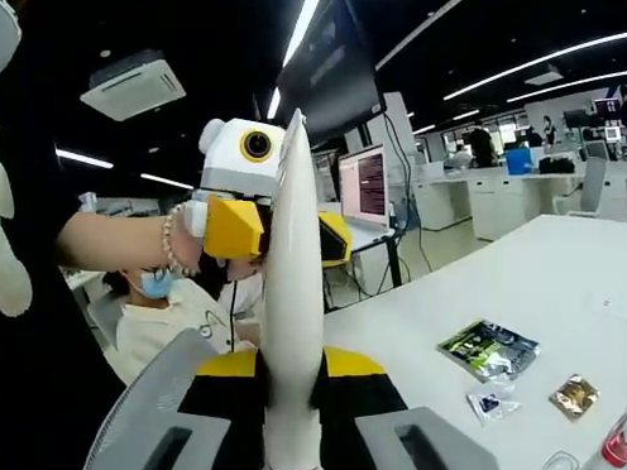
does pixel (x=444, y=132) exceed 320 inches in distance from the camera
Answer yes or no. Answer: no
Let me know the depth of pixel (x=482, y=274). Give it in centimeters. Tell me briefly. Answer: Looking through the camera, pixel (x=482, y=274) is about 58.1 centimeters away.
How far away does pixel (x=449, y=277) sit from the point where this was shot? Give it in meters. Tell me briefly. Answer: The distance between the lens and pixel (x=449, y=277) is 0.636 meters.
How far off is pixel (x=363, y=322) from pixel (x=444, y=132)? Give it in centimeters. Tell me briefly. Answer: The distance separating pixel (x=444, y=132) and pixel (x=363, y=322) is roughly 593.4 centimeters.
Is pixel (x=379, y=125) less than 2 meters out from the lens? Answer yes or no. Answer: no
